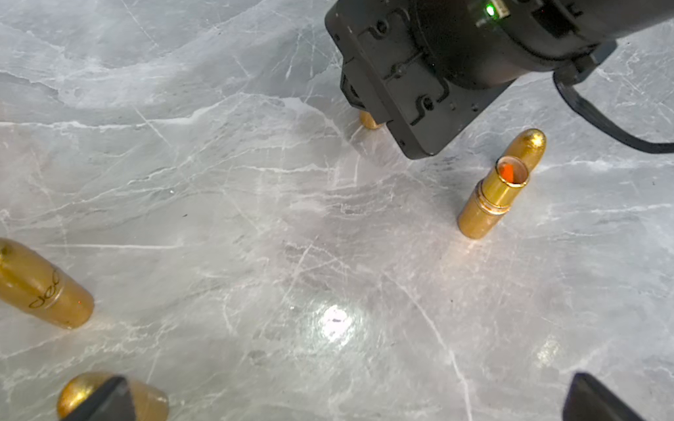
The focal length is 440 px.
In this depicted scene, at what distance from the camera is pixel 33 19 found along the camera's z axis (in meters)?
0.299

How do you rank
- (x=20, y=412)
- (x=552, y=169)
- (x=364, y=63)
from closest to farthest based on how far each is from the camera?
(x=364, y=63) < (x=20, y=412) < (x=552, y=169)

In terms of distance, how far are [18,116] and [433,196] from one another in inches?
9.91

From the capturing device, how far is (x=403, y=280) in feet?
0.785

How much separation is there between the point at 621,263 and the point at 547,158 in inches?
2.70

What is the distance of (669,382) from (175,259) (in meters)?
0.255

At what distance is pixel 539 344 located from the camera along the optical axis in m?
0.230

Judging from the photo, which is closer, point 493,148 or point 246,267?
point 246,267

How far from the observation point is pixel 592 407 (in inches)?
3.61

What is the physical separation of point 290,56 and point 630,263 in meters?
0.240

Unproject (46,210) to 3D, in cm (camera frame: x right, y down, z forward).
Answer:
(-15.5, -0.2, 24.6)

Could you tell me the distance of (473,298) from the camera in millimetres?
237

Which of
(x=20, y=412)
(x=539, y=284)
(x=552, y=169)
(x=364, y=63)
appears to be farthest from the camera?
(x=552, y=169)

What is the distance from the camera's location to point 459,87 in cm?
17.0

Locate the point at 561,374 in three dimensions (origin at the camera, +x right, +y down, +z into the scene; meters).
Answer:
(0.111, 0.074, 0.225)

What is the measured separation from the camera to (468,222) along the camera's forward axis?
240mm

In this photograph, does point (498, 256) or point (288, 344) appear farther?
point (498, 256)

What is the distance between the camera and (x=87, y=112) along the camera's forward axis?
271 millimetres

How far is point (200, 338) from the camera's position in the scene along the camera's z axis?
0.735 ft

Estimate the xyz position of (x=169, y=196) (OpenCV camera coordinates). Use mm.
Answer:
(-93, -9, 252)

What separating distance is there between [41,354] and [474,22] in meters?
0.231

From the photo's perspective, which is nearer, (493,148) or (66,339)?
(66,339)

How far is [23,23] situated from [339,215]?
0.825ft
